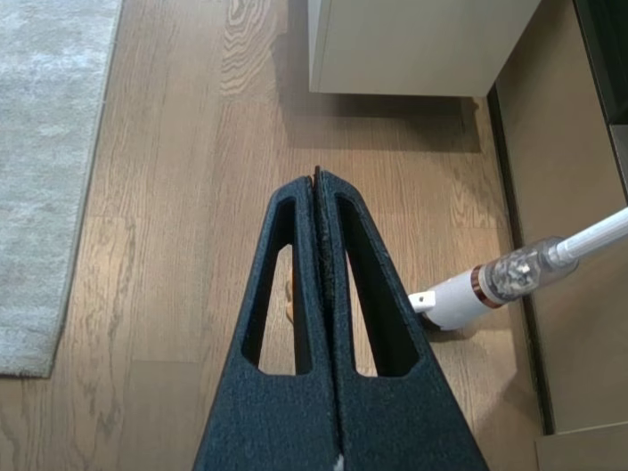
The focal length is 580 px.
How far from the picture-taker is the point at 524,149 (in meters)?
1.147

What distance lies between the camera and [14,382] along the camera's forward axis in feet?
3.358

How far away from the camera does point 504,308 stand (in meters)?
1.167

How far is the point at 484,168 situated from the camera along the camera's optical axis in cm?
129.8

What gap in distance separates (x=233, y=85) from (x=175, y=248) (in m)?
0.432

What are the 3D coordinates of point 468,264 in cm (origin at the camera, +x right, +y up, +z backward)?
(30.9, -5.9, -120.0)

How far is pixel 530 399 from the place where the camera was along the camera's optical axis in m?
1.098

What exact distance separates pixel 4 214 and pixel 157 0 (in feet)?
2.217

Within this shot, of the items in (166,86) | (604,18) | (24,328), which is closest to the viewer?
(604,18)

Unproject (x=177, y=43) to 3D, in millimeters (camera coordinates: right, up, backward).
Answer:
(-341, 477, -1371)

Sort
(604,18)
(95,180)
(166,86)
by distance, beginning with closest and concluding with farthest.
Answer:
(604,18)
(95,180)
(166,86)

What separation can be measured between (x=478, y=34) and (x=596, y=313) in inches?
21.11

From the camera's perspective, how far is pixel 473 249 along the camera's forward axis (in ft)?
3.986

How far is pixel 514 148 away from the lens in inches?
46.93

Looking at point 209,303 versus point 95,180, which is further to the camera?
point 95,180

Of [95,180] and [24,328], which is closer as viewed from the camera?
[24,328]

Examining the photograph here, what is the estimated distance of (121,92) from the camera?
129.7cm

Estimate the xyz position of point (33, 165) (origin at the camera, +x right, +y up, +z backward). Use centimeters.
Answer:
(-61.8, 15.4, -119.5)

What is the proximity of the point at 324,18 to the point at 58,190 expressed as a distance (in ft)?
2.161

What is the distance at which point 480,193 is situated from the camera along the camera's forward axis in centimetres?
127.0

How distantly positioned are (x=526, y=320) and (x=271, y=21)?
92.1 centimetres

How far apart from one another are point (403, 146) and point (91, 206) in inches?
27.51
